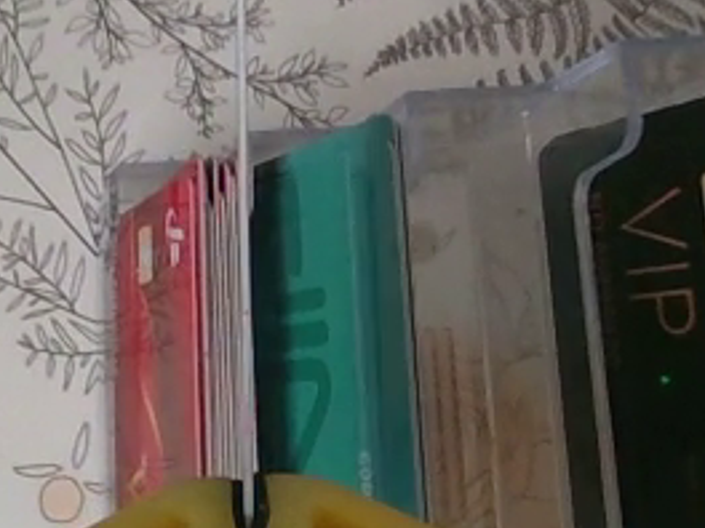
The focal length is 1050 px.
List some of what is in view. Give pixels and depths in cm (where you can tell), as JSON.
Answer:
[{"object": "clear box", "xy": [482, 273]}, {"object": "thin card", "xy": [241, 166], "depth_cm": 17.1}]

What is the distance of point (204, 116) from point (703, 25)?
4.64 inches

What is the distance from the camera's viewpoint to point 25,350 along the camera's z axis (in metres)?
0.22

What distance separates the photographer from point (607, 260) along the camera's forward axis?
151mm

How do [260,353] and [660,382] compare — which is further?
[260,353]

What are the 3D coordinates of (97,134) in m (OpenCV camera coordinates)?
(-0.057, -0.029, 0.226)

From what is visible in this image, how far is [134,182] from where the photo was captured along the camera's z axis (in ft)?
0.74

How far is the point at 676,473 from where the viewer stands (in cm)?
14.2

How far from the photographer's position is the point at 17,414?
0.711 ft

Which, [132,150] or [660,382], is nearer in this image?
[660,382]

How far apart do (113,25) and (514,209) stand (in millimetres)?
112

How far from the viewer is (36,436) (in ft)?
0.71

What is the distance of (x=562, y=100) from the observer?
0.522ft

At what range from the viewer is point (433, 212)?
158mm

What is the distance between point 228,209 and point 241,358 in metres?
0.02

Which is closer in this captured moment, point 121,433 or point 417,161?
point 417,161

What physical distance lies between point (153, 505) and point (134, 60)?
0.16 m

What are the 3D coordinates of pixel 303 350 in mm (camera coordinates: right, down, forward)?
(-8, 14, 173)
